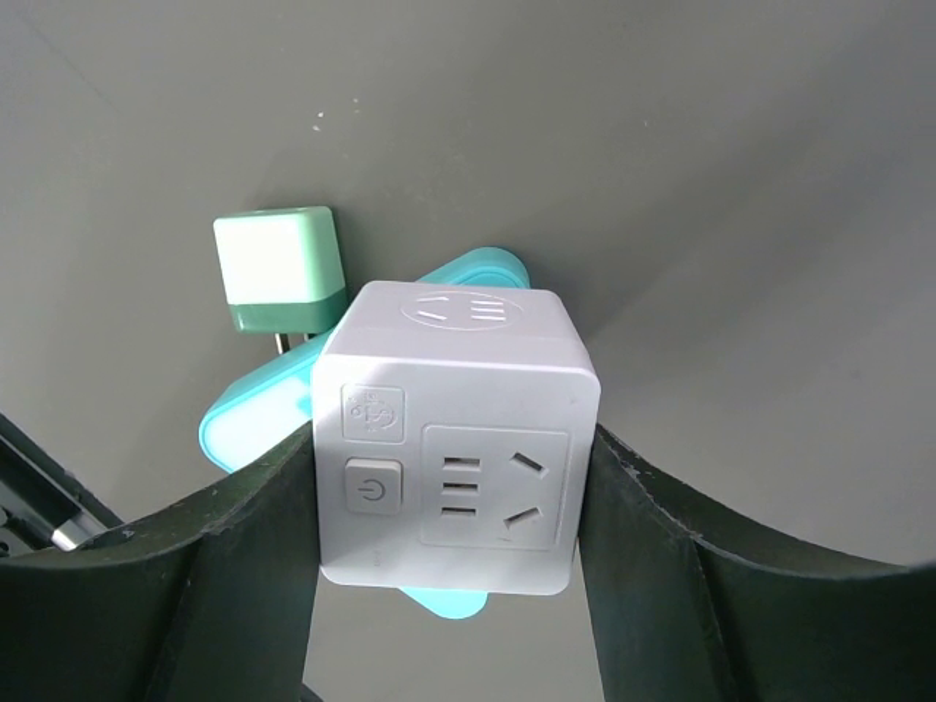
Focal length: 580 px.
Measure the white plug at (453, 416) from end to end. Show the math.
Actual size ≈ 7.5 cm
Opposite edges: (445, 587), (460, 288)
Size in pixels = sqrt((460 - 445)^2 + (587 - 288)^2) = 299 px
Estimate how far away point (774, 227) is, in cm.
19.3
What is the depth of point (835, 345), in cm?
20.1
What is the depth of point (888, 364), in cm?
19.9
